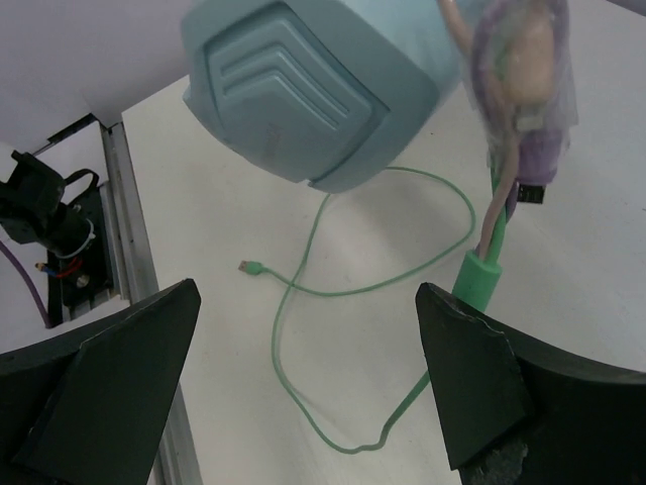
Depth-wise, which is further back, the spot at pixel column 150, row 337 or the spot at pixel column 281, row 321?
The spot at pixel column 281, row 321.
Identify whichever of the spot at pixel column 615, row 411 and the spot at pixel column 224, row 451 lies farther from the camera.
The spot at pixel column 224, row 451.
Tell me the distance between the spot at pixel column 224, row 451 and the spot at pixel column 227, row 224.
266 mm.
